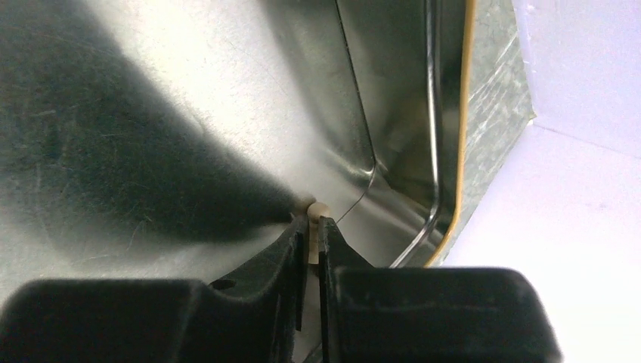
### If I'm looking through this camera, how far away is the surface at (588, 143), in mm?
382 mm

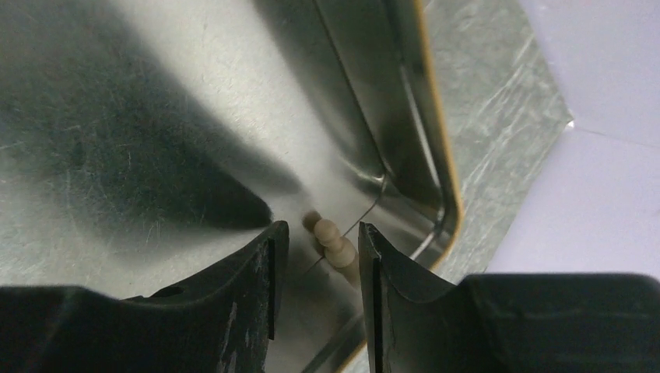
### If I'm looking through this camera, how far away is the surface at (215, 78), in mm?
116 mm

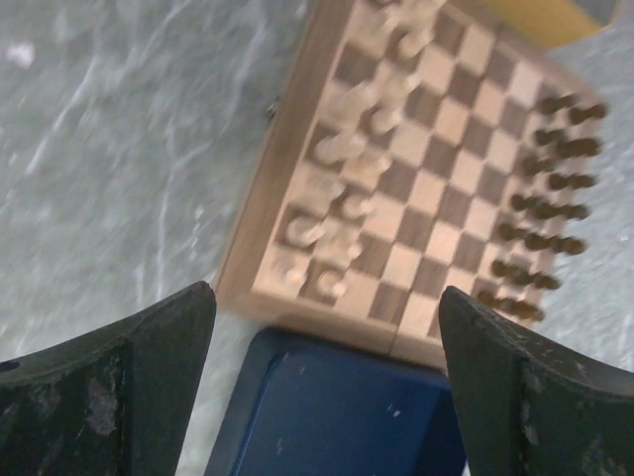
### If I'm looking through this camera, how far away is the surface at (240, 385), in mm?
312 mm

